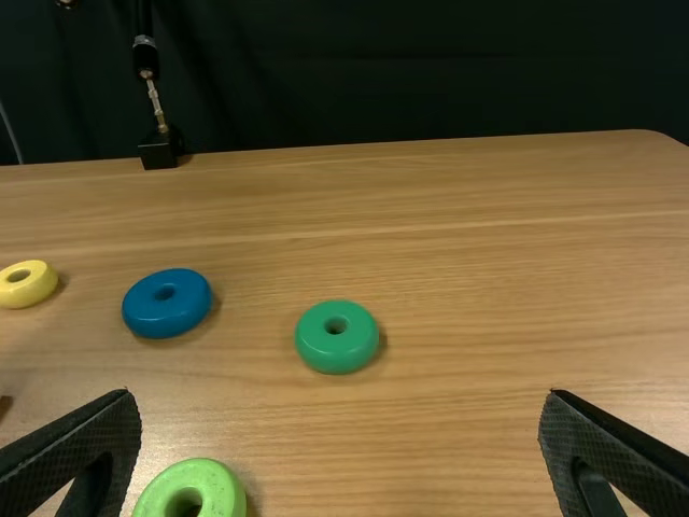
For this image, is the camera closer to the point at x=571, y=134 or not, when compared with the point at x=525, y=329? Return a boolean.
false
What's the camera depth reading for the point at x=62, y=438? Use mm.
71 millimeters
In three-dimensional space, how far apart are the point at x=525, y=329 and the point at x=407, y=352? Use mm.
90 millimeters
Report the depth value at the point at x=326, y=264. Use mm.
376 millimeters
